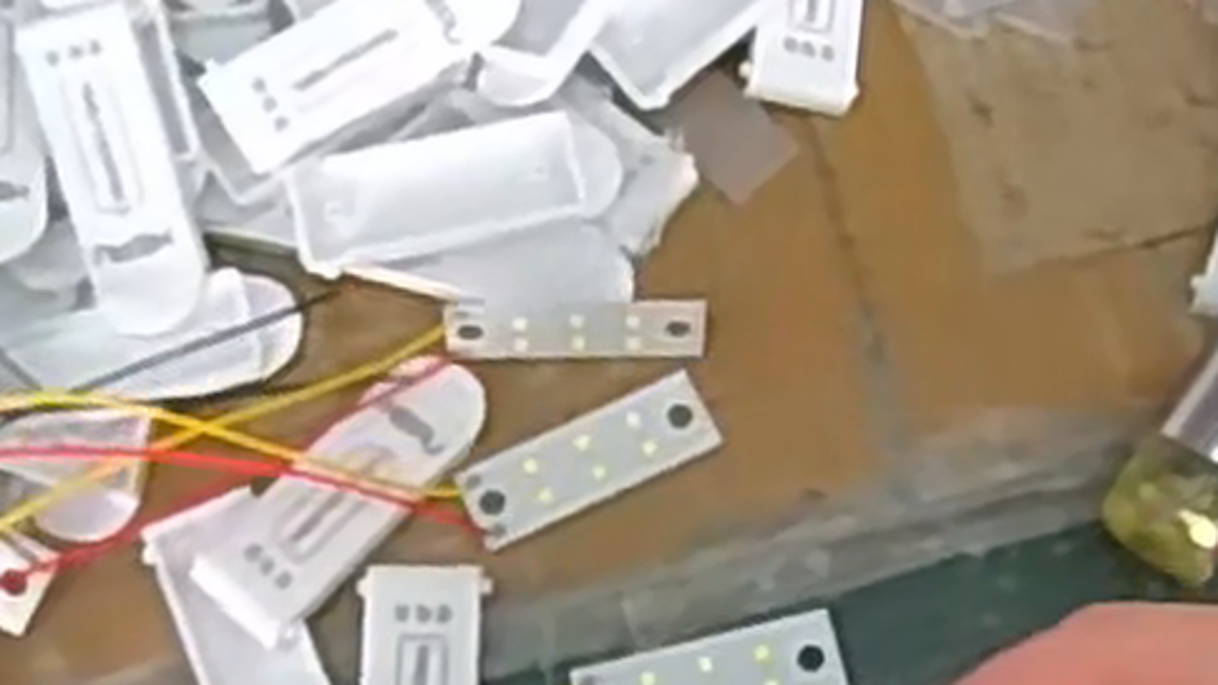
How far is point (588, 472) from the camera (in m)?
0.36
